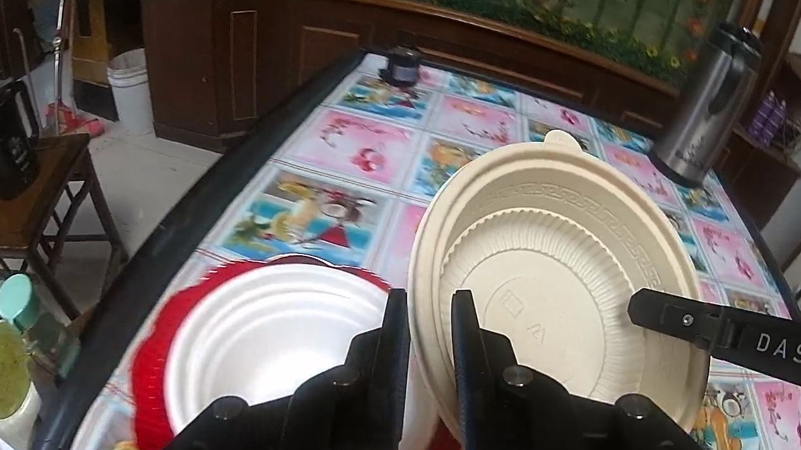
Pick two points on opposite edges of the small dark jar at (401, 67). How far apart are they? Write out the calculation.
Real size ≈ 6.8 cm
Edge pixels: (394, 86), (410, 48)
Apparent size = √((410 − 394)² + (86 − 48)²) = 41 px
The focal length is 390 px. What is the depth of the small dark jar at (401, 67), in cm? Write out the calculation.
Depth = focal length × real size / apparent size = 390 × 6.8 / 41 = 64.7 cm
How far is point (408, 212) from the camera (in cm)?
39.5
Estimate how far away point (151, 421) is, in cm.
15.0
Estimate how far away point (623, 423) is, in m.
0.06
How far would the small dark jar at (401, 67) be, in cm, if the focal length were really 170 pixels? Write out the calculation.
Depth = focal length × real size / apparent size = 170 × 6.8 / 41 = 28.2 cm
